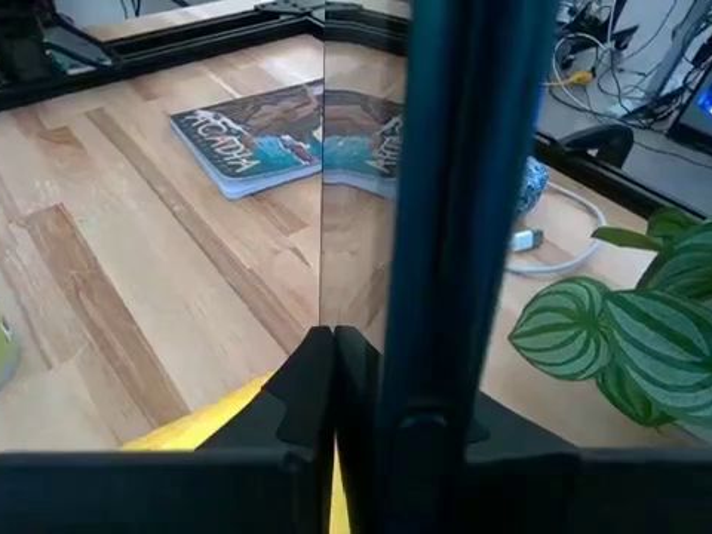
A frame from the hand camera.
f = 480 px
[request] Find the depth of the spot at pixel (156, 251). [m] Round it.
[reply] Its depth is about 0.37m.
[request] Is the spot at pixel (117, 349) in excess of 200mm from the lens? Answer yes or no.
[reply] yes
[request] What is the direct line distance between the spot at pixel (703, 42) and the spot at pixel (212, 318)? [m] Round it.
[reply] It's about 3.38m.
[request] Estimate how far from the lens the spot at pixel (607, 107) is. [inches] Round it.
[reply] Estimated at 125in.
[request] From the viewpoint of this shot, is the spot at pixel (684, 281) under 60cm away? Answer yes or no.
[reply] yes
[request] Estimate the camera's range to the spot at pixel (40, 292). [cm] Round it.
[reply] About 33cm.
